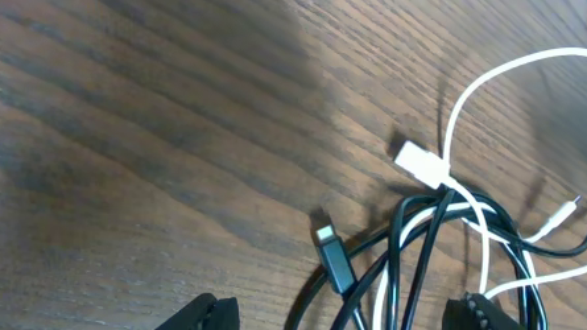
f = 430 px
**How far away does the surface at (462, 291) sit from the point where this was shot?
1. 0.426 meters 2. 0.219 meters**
2.

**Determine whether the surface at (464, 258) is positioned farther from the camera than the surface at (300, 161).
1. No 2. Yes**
2.

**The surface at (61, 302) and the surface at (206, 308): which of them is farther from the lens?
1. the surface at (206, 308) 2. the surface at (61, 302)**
2.

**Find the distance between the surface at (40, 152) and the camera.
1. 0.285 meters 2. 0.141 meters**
2.

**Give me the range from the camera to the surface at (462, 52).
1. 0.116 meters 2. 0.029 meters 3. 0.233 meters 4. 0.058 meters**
3.

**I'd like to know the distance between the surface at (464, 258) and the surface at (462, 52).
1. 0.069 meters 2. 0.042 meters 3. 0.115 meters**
3.

